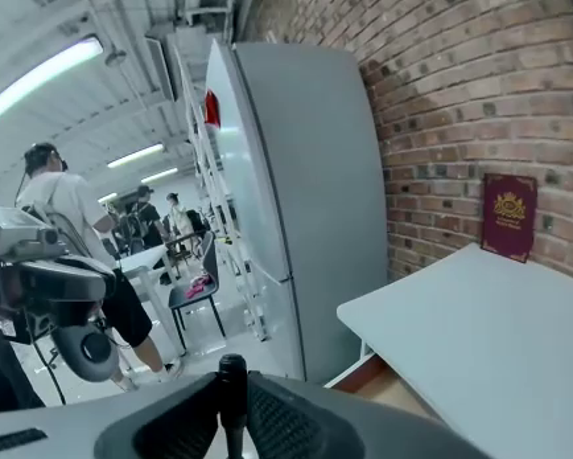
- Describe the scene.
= A gripper is in the foreground of a bright indoor room, facing a white tabletop and a brick-patterned wall with a small booklet propped against it. A tall grey cabinet or fridge stands in the middle. On the left are robotic-looking equipment, tables, a chair and several people.
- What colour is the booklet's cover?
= Dark red with gold markings.
- The point seen at (231, 425) is it farther from camera than the spot at (279, 134)? Reply YES or NO.
= NO.
- I'm wondering how far the spot at (258, 221) is from the point seen at (231, 425). Answer in inches. A rough figure will do.
= 26
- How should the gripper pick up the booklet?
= Pinch it gently by its upper edges and lift it away from the wall without bending the cover.
